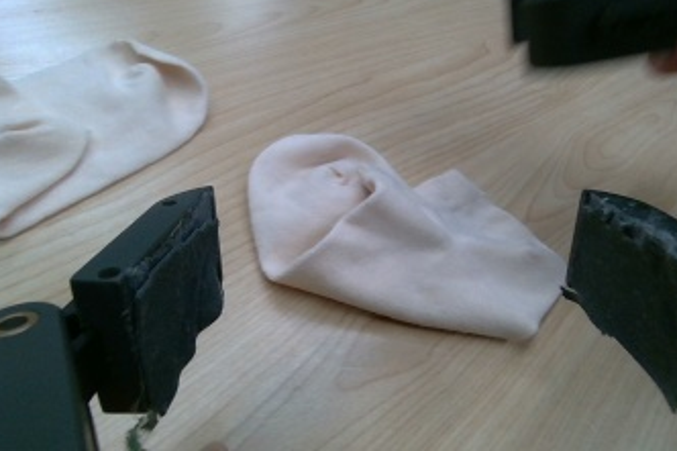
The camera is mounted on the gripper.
> How much does the sock near (419, 254) measure along its longest side in cm?
13.5
